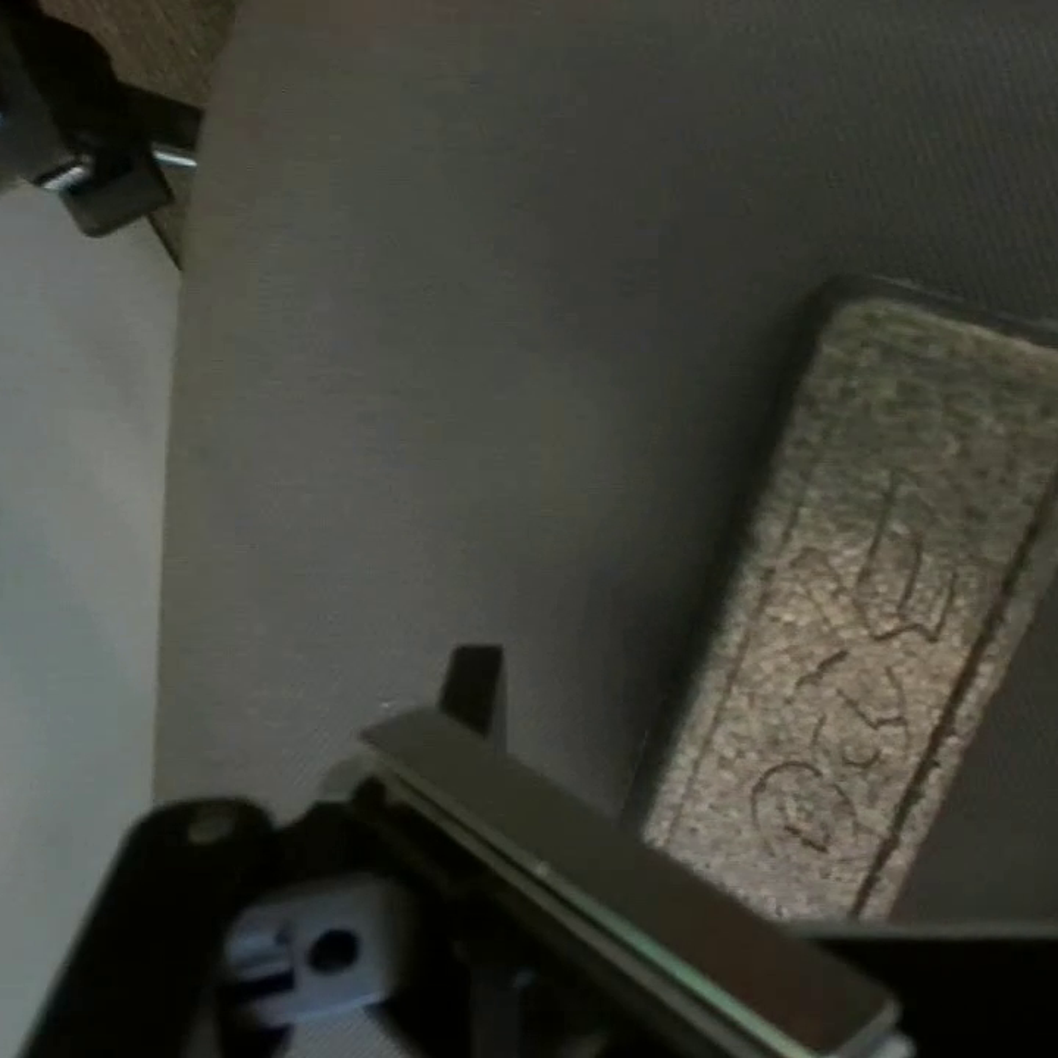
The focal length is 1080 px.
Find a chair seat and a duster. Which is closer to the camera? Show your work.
Chair seat: at (381, 513), depth ≈ 22.2 cm
Duster: at (897, 587), depth ≈ 20.2 cm
Depths: 20.2 < 22.2
Closer to the camera: duster
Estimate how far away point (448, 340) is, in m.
0.210
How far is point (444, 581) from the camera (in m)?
0.225
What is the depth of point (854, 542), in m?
0.201
